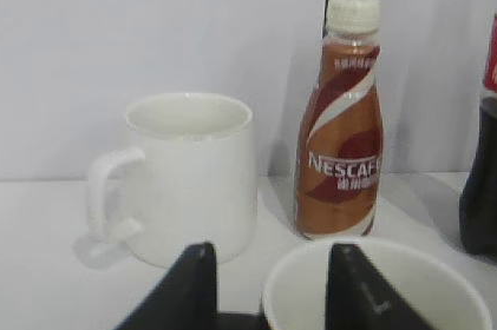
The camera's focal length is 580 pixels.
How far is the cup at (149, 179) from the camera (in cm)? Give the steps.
True size: about 10.5 cm
Edges: (87, 179), (255, 179)
Apparent size = 255 - 87 = 168 px
Depth = focal length * true size / apparent size = 580 * 10.5 / 168 = 36.2 cm
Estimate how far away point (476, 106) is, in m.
0.486
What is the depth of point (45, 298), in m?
0.327
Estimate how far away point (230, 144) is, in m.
0.345
